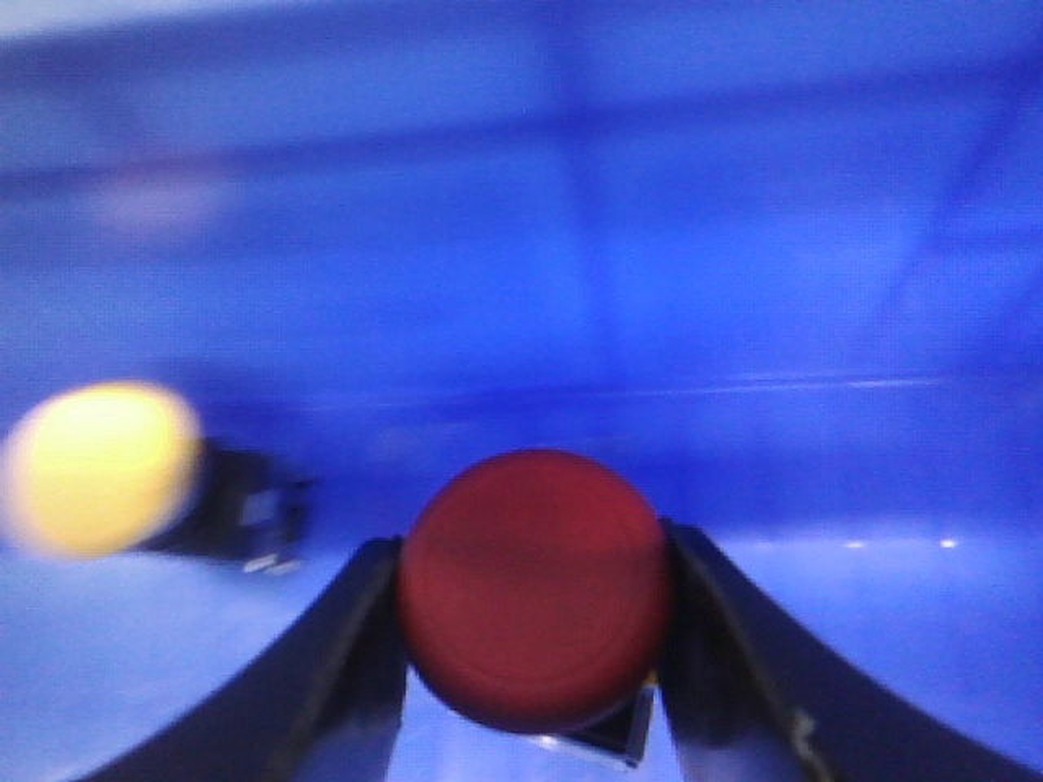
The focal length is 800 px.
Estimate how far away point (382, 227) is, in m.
0.153
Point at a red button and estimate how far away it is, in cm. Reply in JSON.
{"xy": [533, 574], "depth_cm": 9.9}
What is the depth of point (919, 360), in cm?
21.3
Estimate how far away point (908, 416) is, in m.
0.222
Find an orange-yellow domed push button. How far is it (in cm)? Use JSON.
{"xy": [103, 456], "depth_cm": 17.2}
